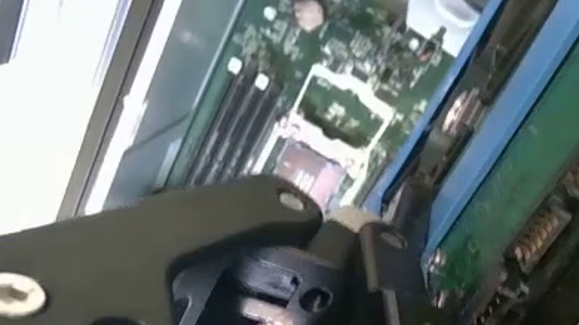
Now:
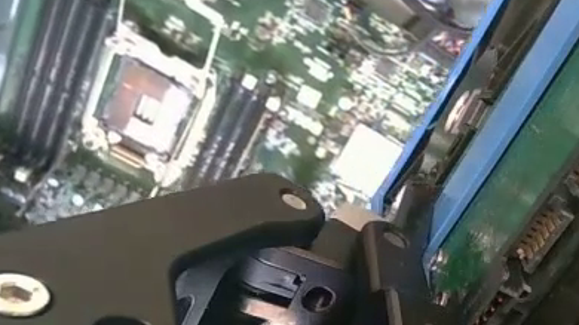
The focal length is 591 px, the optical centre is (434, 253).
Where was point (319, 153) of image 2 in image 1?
hidden
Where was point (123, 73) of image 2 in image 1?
[285, 154]
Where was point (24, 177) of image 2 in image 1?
hidden
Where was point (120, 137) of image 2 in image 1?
hidden
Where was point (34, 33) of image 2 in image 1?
[210, 118]
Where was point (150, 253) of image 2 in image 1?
on the gripper
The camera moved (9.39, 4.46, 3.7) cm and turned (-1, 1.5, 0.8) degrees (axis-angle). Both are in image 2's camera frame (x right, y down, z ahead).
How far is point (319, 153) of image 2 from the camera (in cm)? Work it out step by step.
In image 1: hidden, so can't triangulate
Depth by eye ≈ 45.1 cm
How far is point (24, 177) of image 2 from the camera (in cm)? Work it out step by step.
In image 1: hidden, so can't triangulate
Depth by eye ≈ 43.8 cm
